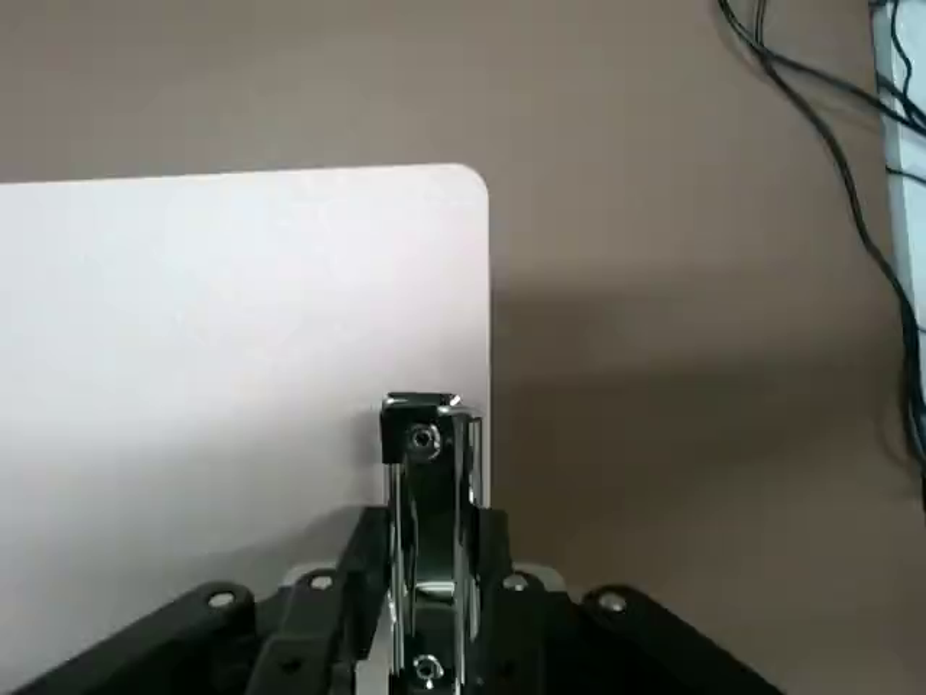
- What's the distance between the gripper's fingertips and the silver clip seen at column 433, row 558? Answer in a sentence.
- From the fingertips, the distance to the silver clip seen at column 433, row 558 comes to 0.5 inches.
